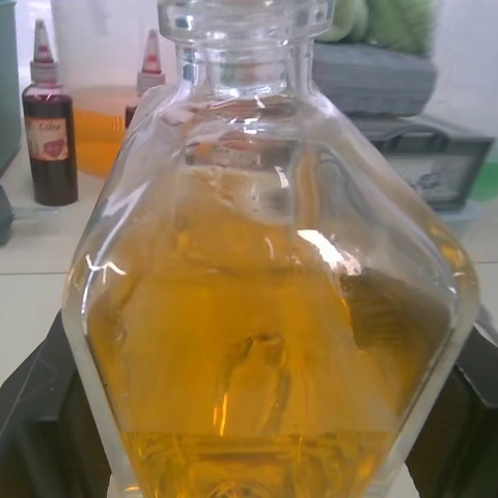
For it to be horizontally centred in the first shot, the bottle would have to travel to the right.
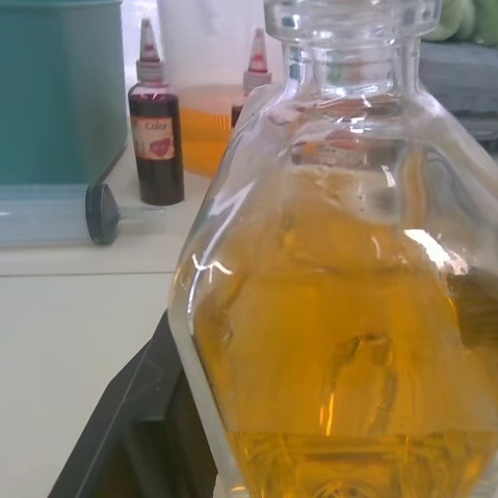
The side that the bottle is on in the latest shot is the left.
